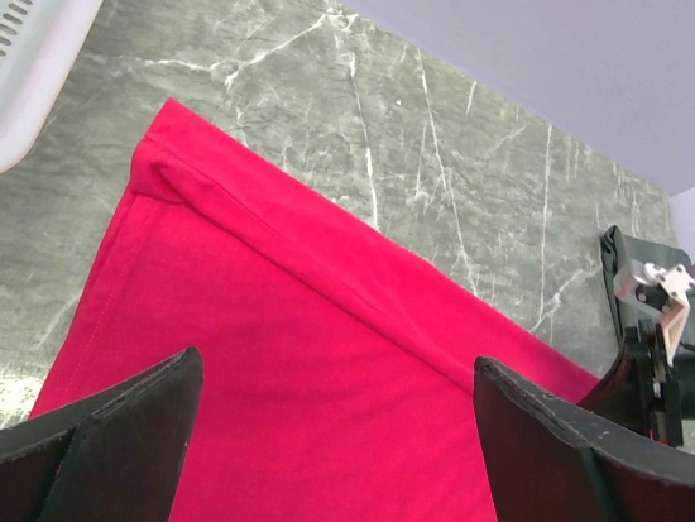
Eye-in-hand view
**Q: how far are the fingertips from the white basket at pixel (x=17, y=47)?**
Distance is 32.9 cm.

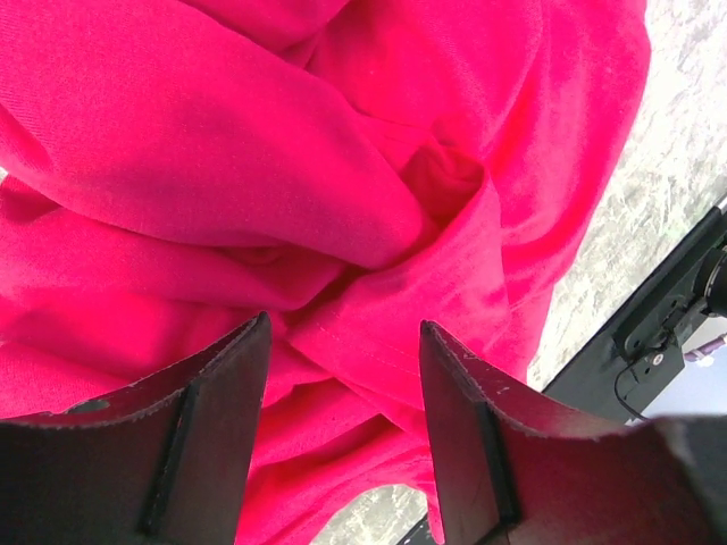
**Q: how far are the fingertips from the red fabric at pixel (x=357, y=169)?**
Distance is 5.2 cm.

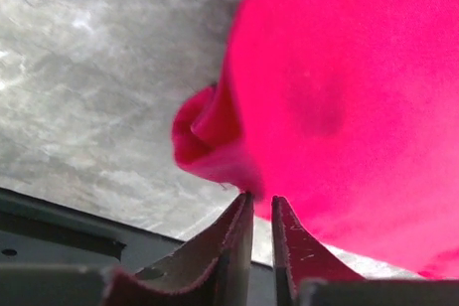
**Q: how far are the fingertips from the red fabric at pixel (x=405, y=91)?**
Distance is 7.3 cm.

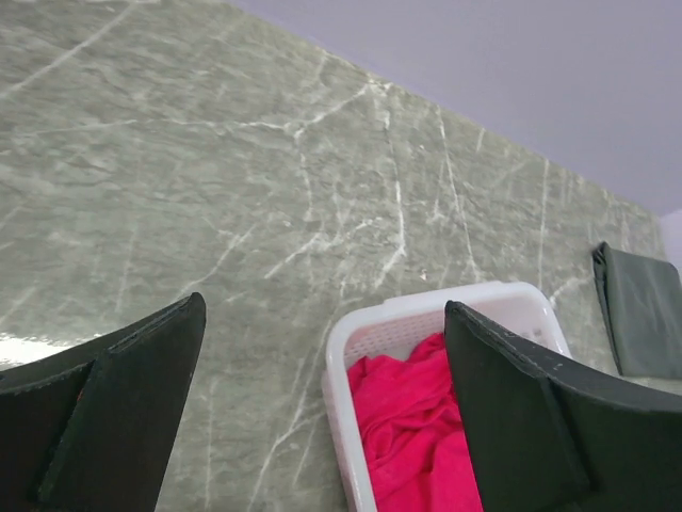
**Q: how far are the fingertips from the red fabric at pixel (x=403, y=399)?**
Distance is 26.0 cm.

